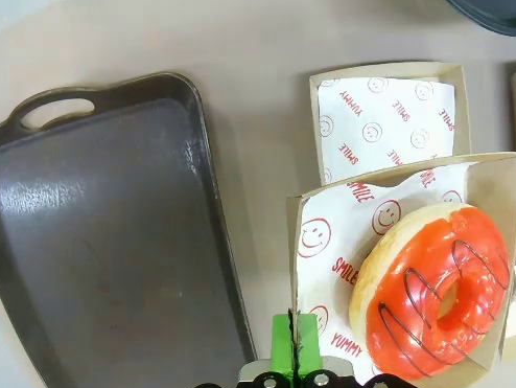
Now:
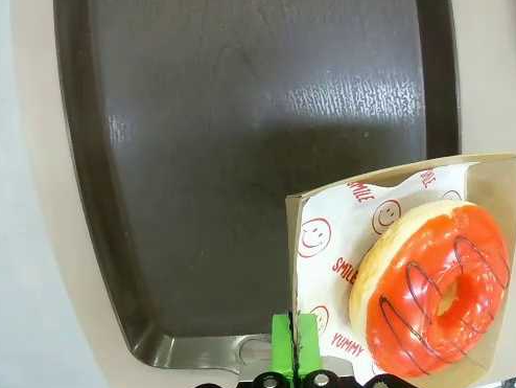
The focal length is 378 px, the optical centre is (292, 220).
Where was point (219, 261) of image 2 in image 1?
[107, 368]
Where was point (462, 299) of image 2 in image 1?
moved
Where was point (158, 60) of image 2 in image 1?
[40, 244]
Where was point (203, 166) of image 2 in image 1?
[82, 313]
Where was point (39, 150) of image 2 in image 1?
out of view
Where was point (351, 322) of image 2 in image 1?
moved
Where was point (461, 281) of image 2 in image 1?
moved
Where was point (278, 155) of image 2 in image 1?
[125, 308]
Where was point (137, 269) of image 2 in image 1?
[60, 369]
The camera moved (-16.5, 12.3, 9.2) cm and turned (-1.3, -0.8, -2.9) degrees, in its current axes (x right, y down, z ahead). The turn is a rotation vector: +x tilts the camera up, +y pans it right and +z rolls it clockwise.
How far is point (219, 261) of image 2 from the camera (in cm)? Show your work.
Same point in image 1: (107, 368)
Lens distortion: too large to triangulate
Depth by eye ≈ 30.6 cm
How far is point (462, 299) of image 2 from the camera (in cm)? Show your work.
Same point in image 1: it moved, so can't triangulate
Depth by eye ≈ 16.8 cm
